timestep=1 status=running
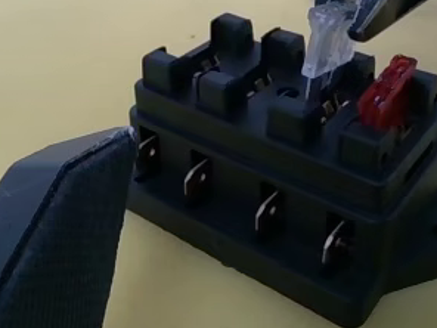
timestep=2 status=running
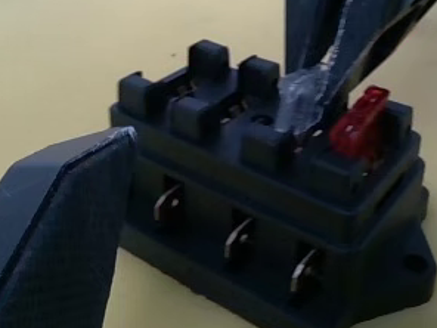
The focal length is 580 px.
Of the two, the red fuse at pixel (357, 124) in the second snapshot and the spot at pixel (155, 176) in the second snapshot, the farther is the spot at pixel (155, 176) in the second snapshot.
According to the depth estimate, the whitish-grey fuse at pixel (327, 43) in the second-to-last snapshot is 11.2 centimetres from the camera.
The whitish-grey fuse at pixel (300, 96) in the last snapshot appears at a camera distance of 11.6 centimetres.
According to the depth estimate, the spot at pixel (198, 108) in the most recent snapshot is 11.9 centimetres from the camera.
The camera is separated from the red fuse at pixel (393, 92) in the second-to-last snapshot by 10.3 centimetres.
